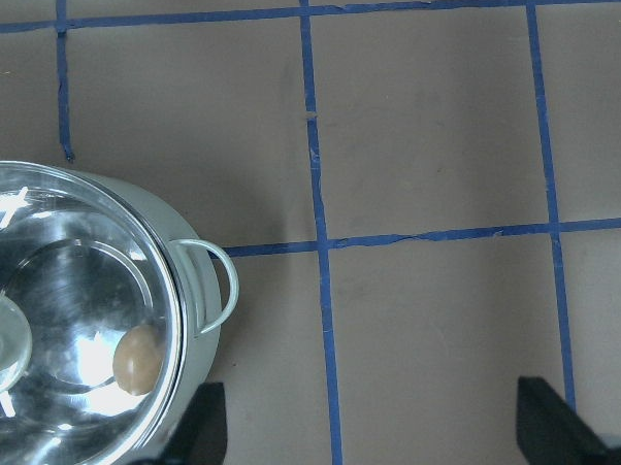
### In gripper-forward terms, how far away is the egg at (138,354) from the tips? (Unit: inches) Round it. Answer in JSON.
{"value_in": 9}

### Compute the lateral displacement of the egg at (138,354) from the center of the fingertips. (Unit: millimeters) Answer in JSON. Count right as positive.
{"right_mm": -169}

